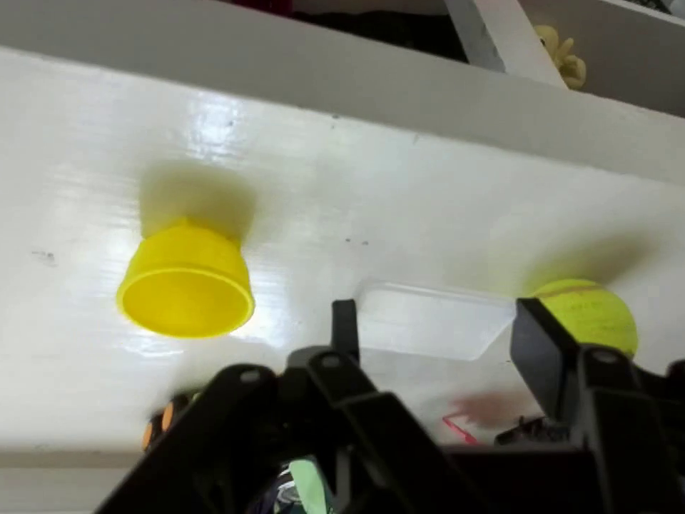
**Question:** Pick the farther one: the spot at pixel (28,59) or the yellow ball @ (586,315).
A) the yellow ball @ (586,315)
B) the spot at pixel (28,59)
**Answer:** A

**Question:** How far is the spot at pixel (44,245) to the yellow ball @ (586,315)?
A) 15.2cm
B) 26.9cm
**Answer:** B

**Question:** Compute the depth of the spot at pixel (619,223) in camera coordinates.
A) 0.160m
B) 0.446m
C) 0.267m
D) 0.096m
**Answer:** C

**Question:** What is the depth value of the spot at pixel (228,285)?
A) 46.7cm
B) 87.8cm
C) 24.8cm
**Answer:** C

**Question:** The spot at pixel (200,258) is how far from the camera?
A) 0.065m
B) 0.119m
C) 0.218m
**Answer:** C

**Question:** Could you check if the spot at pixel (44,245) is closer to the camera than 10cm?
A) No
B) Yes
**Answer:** A

